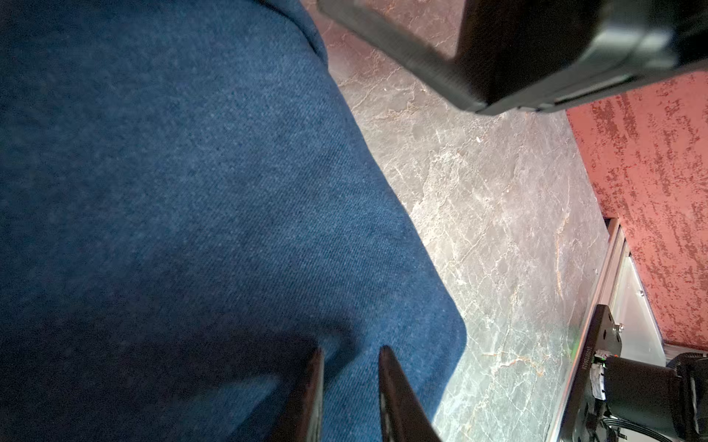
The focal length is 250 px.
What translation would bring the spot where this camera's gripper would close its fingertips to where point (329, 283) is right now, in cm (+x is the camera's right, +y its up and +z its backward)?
(-0.9, 2.5, -1.2)

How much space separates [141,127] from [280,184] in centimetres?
4.4

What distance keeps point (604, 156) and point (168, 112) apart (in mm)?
634

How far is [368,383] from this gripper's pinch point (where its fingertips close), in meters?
0.021

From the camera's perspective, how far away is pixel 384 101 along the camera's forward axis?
0.637 feet

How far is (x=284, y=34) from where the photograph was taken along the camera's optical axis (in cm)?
9.9

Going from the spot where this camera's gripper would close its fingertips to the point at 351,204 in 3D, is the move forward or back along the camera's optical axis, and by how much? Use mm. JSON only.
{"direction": "forward", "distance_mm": 21}

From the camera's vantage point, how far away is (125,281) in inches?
2.93

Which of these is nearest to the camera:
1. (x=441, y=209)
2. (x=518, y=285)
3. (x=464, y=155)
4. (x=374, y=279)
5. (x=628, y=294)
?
(x=374, y=279)

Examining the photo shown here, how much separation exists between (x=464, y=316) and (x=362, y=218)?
14.8cm

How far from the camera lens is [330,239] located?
0.356 feet

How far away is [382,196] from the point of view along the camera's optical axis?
0.422 feet

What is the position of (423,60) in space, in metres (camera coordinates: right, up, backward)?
(0.028, 0.058, -0.097)

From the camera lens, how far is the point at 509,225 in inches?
10.53

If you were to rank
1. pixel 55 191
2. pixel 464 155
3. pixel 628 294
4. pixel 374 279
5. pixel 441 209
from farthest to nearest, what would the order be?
pixel 628 294 → pixel 464 155 → pixel 441 209 → pixel 374 279 → pixel 55 191

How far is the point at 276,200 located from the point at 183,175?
3.0 centimetres

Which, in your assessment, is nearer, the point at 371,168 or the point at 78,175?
the point at 78,175

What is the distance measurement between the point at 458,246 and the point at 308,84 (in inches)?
6.93

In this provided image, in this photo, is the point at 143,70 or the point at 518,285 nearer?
the point at 143,70

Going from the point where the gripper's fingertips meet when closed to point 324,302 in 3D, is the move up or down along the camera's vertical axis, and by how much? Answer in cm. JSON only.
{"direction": "up", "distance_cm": 1.8}

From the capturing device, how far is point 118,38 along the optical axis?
0.073 metres

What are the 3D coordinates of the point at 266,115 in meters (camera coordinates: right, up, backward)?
(-0.032, 0.037, -0.094)

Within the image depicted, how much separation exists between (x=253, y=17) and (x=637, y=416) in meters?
0.455

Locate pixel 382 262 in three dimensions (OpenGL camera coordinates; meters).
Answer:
(0.016, -0.020, -0.125)

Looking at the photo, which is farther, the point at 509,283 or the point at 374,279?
the point at 509,283

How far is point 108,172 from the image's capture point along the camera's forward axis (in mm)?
72

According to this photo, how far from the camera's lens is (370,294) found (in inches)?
4.62
